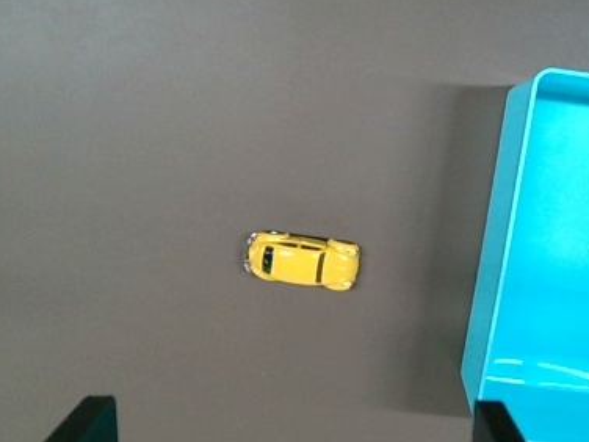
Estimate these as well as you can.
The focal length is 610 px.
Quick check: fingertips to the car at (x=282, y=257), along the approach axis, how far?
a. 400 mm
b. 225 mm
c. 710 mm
a.
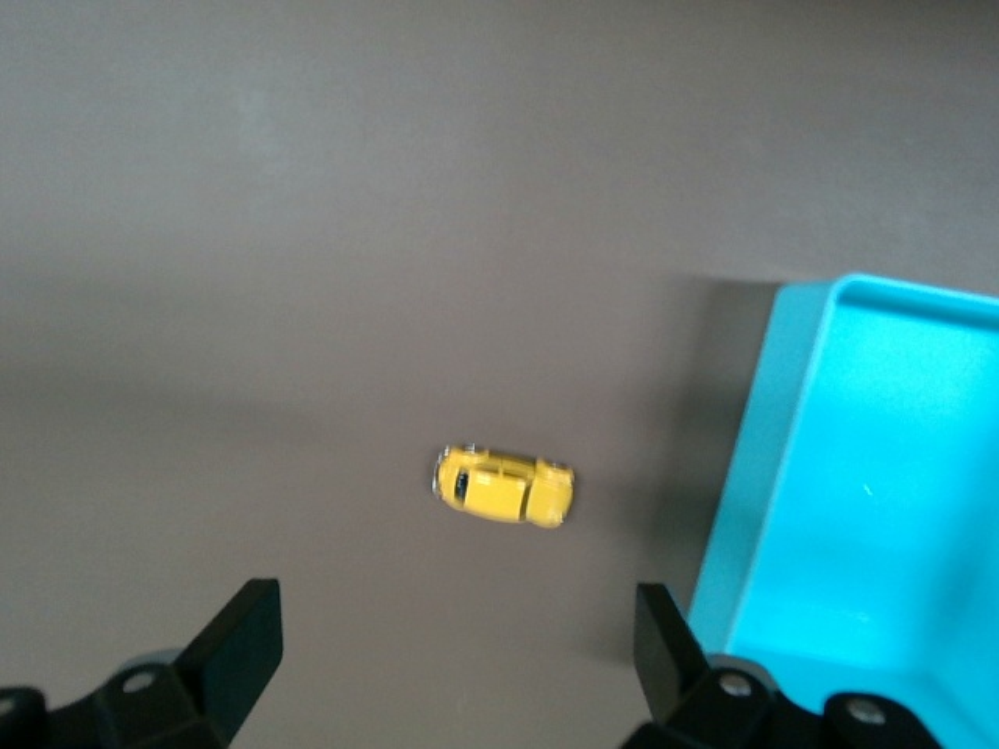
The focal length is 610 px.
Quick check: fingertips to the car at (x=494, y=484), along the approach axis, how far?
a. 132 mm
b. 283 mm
b.
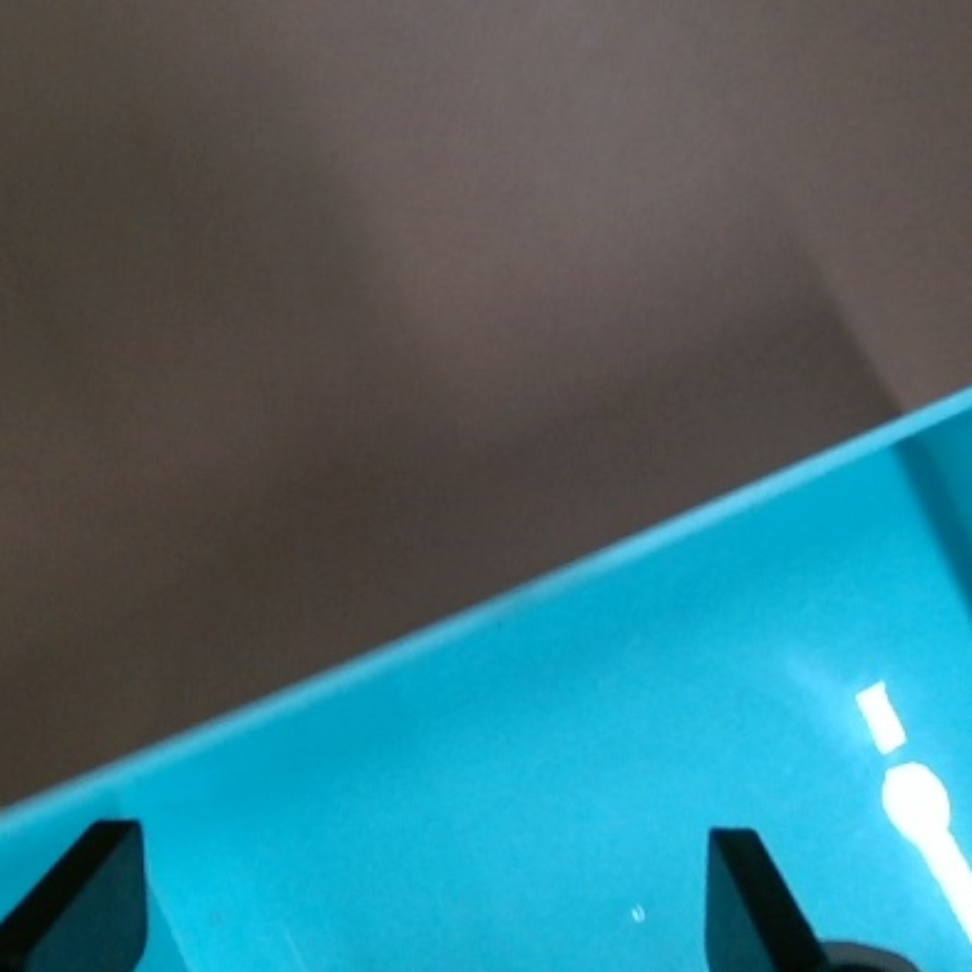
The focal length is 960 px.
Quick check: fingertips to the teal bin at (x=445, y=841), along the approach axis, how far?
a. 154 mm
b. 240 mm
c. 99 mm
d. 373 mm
a.
